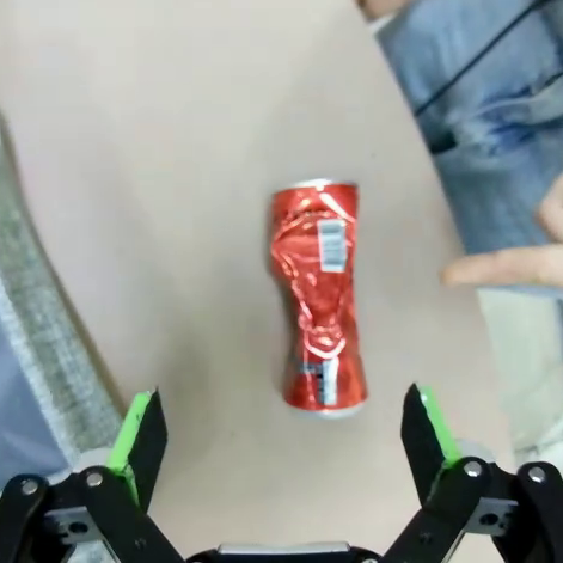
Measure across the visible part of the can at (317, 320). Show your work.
True size ≈ 12.1 cm
Edges: (311, 181), (321, 412)
Size in the image = √((321 − 311)² + (412 − 181)²) = 231 px
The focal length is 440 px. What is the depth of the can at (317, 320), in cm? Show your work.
Depth = focal length × true size / size in the image = 440 × 12.1 / 231 = 23.0 cm
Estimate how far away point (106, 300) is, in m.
0.245
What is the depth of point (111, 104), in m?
0.246
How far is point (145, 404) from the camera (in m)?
0.128
